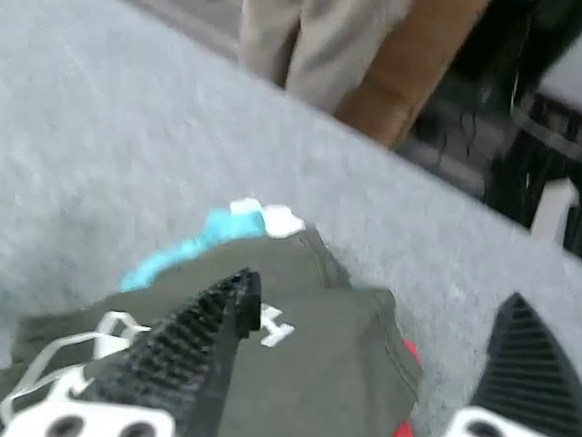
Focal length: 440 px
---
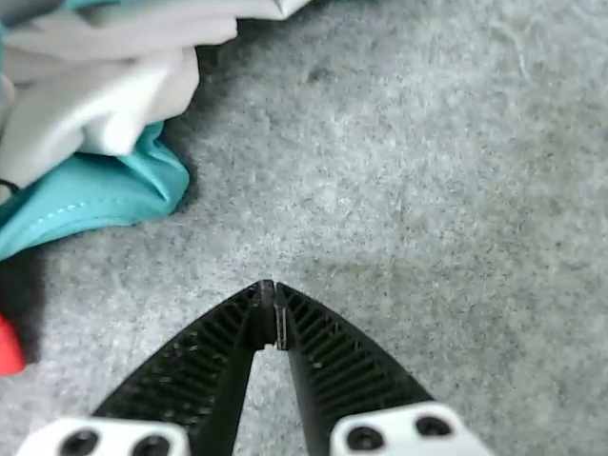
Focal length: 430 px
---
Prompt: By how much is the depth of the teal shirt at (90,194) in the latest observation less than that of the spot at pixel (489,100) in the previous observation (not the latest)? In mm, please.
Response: 1259mm

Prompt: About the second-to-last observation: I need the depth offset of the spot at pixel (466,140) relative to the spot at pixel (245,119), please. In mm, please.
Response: 870mm

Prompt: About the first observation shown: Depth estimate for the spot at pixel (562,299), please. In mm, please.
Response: 409mm

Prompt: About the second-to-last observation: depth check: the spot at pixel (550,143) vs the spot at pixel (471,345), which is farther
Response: The spot at pixel (550,143)

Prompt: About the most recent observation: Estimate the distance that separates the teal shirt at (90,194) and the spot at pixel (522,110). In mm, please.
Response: 140mm

